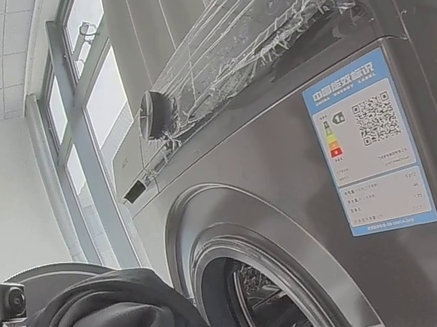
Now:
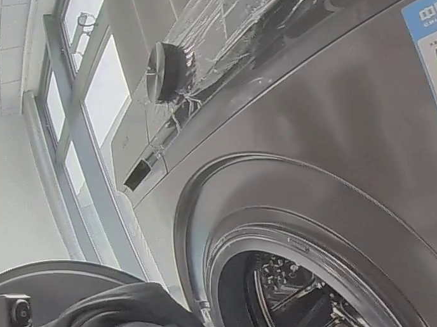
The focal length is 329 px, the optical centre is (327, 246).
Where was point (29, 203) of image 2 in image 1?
[32, 204]
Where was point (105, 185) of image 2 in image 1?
[105, 185]
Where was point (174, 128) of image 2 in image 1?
[162, 159]
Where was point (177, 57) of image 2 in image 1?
[163, 104]
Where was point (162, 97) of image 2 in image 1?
[152, 135]
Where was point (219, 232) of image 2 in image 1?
[200, 241]
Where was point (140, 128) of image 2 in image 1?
[136, 153]
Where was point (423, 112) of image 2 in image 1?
[320, 165]
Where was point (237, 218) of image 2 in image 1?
[213, 231]
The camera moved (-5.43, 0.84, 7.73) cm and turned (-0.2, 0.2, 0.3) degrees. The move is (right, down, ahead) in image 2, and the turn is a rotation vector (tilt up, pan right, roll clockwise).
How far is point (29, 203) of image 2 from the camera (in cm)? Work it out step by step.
Match in image 1: (32, 204)
Lens distortion: too large to triangulate
Estimated depth: about 268.3 cm
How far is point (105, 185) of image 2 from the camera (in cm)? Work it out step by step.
Match in image 1: (105, 185)
Lens distortion: too large to triangulate
Estimated depth: about 221.1 cm
